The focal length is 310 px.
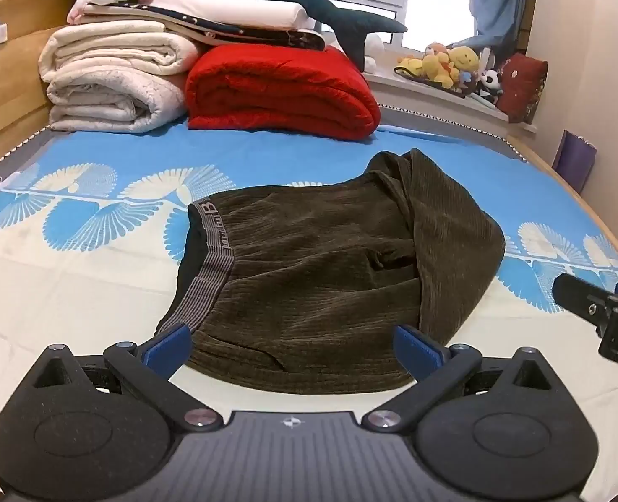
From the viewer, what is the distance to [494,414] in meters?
0.056

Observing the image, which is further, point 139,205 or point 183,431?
point 139,205

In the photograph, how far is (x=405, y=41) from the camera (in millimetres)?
1759

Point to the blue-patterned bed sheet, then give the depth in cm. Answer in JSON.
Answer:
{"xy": [73, 273], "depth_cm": 39.4}

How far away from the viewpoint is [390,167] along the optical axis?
60.0cm

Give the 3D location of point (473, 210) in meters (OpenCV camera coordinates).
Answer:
(0.293, -0.072, 0.499)

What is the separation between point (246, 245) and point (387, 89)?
1.183m

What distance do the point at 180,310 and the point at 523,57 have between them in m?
1.832

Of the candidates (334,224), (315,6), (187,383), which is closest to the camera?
(187,383)

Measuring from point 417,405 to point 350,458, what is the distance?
2.5 centimetres

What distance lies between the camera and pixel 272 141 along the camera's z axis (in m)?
0.826

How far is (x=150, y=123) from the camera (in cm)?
77.6

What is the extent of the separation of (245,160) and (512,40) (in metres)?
1.817

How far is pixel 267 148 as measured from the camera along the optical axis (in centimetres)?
78.6

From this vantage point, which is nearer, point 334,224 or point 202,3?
point 334,224

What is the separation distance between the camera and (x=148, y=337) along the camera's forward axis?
1.137 ft

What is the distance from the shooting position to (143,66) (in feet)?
2.381

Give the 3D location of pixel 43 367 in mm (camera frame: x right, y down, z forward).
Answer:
(-79, 35, 63)
